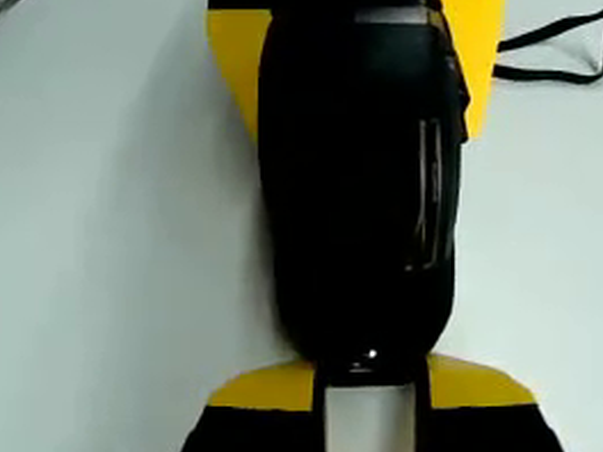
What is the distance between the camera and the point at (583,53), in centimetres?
20.9 centimetres

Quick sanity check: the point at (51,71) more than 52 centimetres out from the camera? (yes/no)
No

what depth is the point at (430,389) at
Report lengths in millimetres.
93 millimetres

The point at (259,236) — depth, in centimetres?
16.9 centimetres

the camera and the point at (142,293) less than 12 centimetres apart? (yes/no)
No

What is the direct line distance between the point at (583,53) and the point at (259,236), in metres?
0.189 metres

